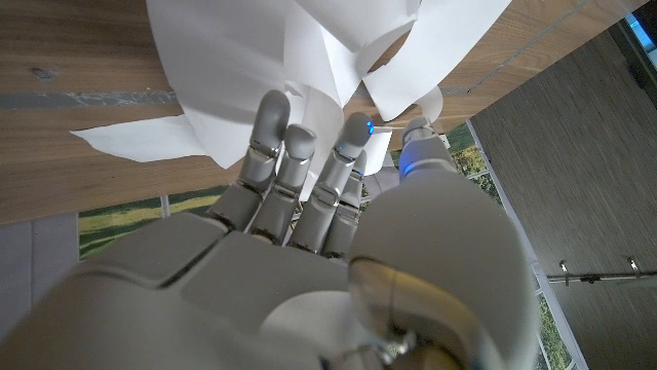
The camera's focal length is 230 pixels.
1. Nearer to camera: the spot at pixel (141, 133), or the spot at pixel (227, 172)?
the spot at pixel (141, 133)
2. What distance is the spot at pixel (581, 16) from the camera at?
39.4cm
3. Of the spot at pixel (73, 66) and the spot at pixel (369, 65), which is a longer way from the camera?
the spot at pixel (369, 65)
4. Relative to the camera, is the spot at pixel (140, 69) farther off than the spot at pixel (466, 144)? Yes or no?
no
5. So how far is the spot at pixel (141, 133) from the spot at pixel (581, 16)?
69.3cm
